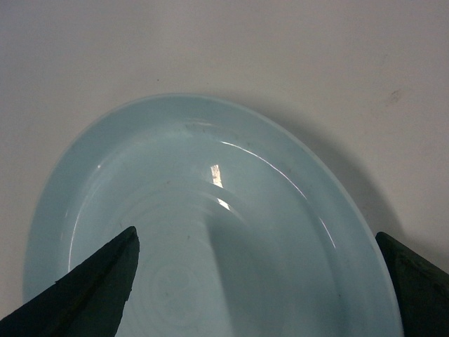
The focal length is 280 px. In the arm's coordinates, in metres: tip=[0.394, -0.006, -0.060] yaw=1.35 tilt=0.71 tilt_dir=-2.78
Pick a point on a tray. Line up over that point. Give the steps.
Tray: at (211, 232)
Spot straight below the gripper: (268, 233)
Error right in the picture ≈ -0.026 m
Error up in the picture ≈ -0.002 m
Picture right, in the arm's axes = (cos(yaw), sin(yaw)) = (cos(1.35), sin(1.35)) = (0.219, 0.976)
Picture up, in the arm's axes = (-sin(yaw), cos(yaw)) = (-0.976, 0.219)
Move = error right · picture right + error up · picture up = -0.026 · (0.219, 0.976) + (-0.002) · (-0.976, 0.219) = (-0.004, -0.026) m
Goal = tip + move = (0.394, -0.006) + (-0.004, -0.026) = (0.390, -0.032) m
Length of the move = √((-0.004)² + (-0.026)²) = 0.026 m
Lined up to begin with (within 0.02 m)? 0.026 ≥ 0.02, so no
